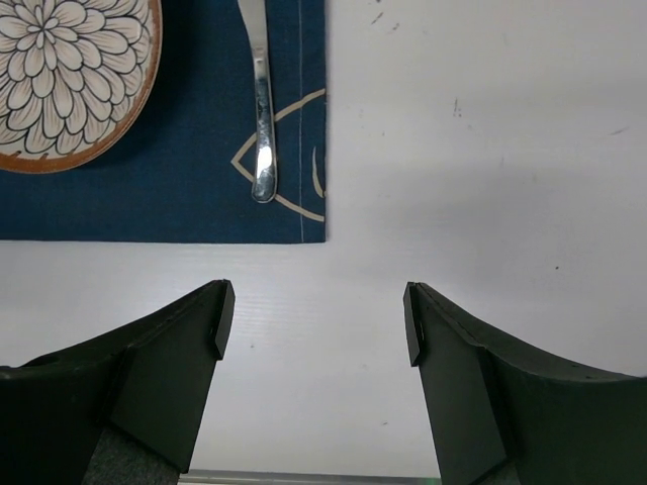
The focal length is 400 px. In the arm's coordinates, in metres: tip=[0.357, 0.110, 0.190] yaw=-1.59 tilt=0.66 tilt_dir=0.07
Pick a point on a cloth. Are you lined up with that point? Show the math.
Cloth: at (172, 184)
Spot straight below the gripper: (340, 217)
Gap right in the picture: about -0.135 m
Gap up in the picture: about 0.026 m
Picture right, in the arm's axes = (cos(yaw), sin(yaw)) = (cos(-1.59), sin(-1.59)) = (-0.019, -1.000)
Picture up, in the arm's axes = (-sin(yaw), cos(yaw)) = (1.000, -0.019)
Move = gap right * picture right + gap up * picture up = -0.135 * (-0.019, -1.000) + 0.026 * (1.000, -0.019) = (0.029, 0.135) m
Target = tip + move = (0.357, 0.110) + (0.029, 0.135) = (0.386, 0.245) m
Distance to move = sqrt(0.029^2 + 0.135^2) = 0.138 m
Lined up (within 0.02 m)? 0.138 >= 0.02, so no
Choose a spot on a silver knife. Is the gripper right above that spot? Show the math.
Silver knife: at (253, 17)
Spot straight below the gripper: (340, 217)
Gap right in the picture: about -0.065 m
Gap up in the picture: about 0.147 m
Picture right, in the arm's axes = (cos(yaw), sin(yaw)) = (cos(-1.59), sin(-1.59)) = (-0.019, -1.000)
Picture up, in the arm's axes = (-sin(yaw), cos(yaw)) = (1.000, -0.019)
Move = gap right * picture right + gap up * picture up = -0.065 * (-0.019, -1.000) + 0.147 * (1.000, -0.019) = (0.148, 0.062) m
Target = tip + move = (0.357, 0.110) + (0.148, 0.062) = (0.505, 0.172) m
Distance to move = sqrt(0.148^2 + 0.062^2) = 0.160 m
Lined up (within 0.02 m)? 0.160 >= 0.02, so no
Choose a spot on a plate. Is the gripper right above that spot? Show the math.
Plate: at (79, 60)
Spot straight below the gripper: (340, 217)
Gap right in the picture: about -0.194 m
Gap up in the picture: about 0.118 m
Picture right, in the arm's axes = (cos(yaw), sin(yaw)) = (cos(-1.59), sin(-1.59)) = (-0.019, -1.000)
Picture up, in the arm's axes = (-sin(yaw), cos(yaw)) = (1.000, -0.019)
Move = gap right * picture right + gap up * picture up = -0.194 * (-0.019, -1.000) + 0.118 * (1.000, -0.019) = (0.122, 0.192) m
Target = tip + move = (0.357, 0.110) + (0.122, 0.192) = (0.479, 0.302) m
Distance to move = sqrt(0.122^2 + 0.192^2) = 0.227 m
Lined up (within 0.02 m)? 0.227 >= 0.02, so no
